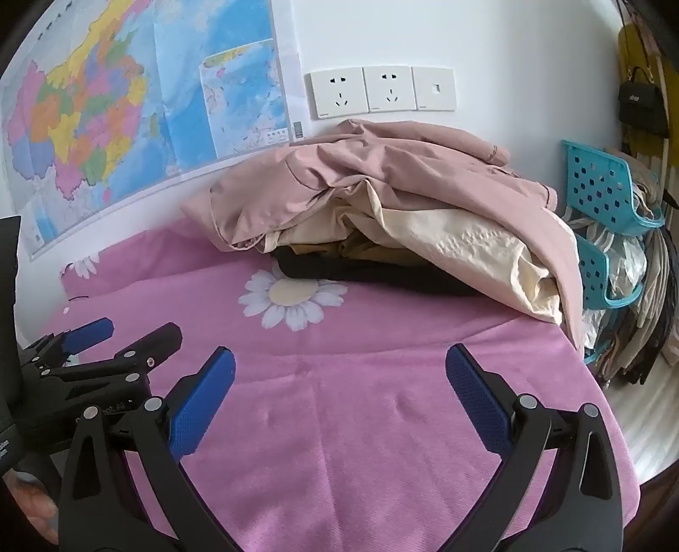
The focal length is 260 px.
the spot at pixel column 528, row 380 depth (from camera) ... 6 in
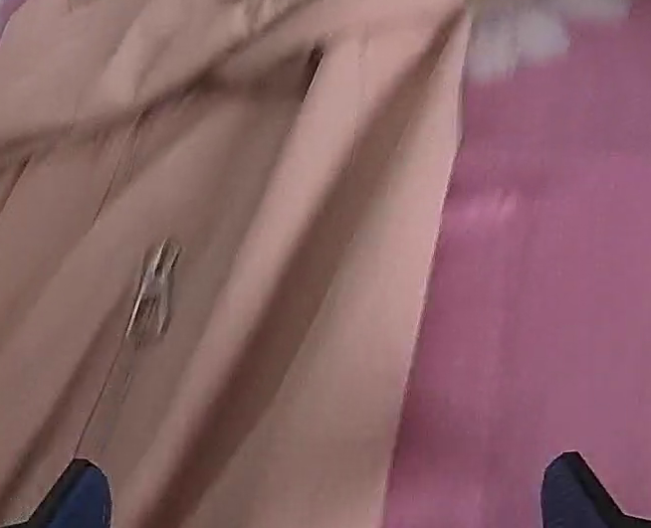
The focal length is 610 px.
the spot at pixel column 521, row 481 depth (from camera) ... 5 in
